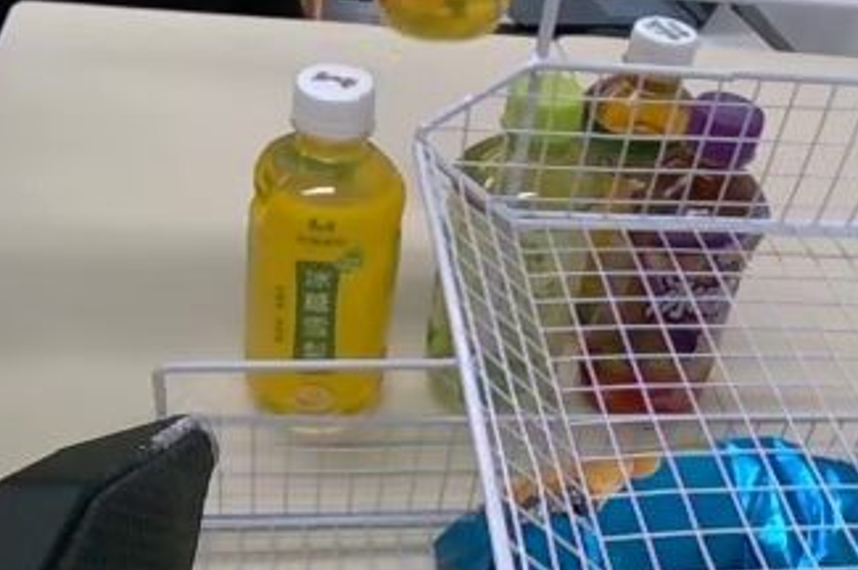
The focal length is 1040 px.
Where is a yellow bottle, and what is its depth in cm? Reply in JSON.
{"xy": [331, 193], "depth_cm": 36.8}
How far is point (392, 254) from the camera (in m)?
0.390
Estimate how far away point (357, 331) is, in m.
0.401
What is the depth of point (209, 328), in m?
0.467
